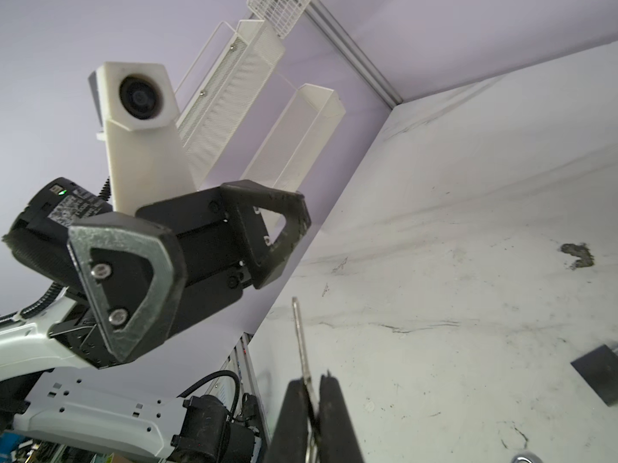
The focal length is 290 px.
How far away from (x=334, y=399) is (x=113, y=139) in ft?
0.524

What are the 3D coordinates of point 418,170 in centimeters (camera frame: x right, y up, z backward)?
(20.8, 10.9, -54.5)

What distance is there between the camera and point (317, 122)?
586 millimetres

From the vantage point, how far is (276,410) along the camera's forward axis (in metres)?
0.519

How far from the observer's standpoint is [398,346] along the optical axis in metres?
0.386

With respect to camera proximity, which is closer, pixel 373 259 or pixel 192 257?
pixel 192 257

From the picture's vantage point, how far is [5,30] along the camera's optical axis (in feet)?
1.699

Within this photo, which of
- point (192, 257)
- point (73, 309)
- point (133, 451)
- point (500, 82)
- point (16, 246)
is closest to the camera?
point (192, 257)

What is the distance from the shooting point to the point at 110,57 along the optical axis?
0.573 m

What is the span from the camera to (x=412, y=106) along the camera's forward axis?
0.689 meters

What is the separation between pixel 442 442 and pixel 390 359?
105 millimetres

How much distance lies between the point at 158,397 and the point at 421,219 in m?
0.481

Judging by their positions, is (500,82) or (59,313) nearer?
(59,313)

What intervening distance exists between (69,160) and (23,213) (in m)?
0.504

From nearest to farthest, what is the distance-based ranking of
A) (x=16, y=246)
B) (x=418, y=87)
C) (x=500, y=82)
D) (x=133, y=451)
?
1. (x=16, y=246)
2. (x=133, y=451)
3. (x=500, y=82)
4. (x=418, y=87)

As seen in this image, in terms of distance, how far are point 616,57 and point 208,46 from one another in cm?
66.9

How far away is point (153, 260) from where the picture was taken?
4.04 inches

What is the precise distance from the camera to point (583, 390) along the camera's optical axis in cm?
23.1

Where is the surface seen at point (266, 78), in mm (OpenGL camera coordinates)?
(-84, 286, -575)

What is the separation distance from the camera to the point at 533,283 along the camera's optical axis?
29.6cm

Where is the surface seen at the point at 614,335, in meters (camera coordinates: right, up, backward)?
(0.246, -0.078, -0.233)

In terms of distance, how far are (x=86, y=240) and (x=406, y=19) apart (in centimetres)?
65.5

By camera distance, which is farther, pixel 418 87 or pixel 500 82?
pixel 418 87
